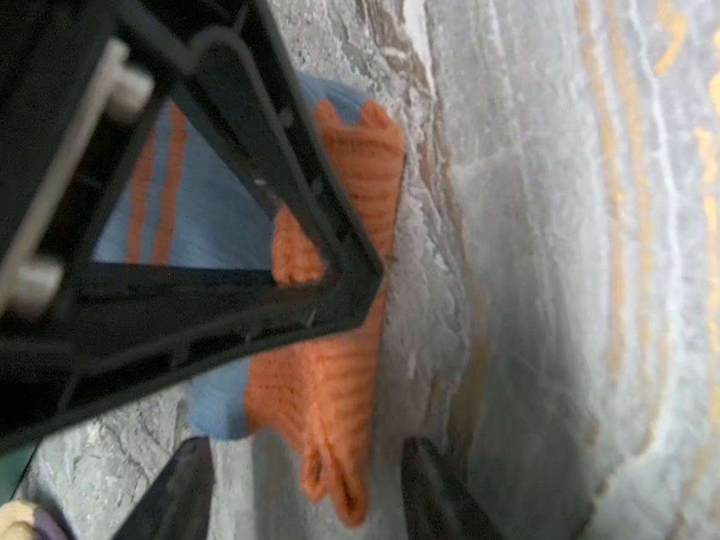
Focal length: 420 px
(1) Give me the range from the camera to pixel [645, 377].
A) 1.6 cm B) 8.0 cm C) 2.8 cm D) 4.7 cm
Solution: B) 8.0 cm
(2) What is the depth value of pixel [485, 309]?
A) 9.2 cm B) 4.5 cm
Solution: A) 9.2 cm
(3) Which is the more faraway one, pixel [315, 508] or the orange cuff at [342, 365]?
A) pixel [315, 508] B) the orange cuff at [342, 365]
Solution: A) pixel [315, 508]
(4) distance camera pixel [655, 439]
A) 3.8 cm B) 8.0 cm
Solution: B) 8.0 cm
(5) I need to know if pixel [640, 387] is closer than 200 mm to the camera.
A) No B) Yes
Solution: B) Yes
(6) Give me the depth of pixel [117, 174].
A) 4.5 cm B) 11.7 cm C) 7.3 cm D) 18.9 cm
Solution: A) 4.5 cm
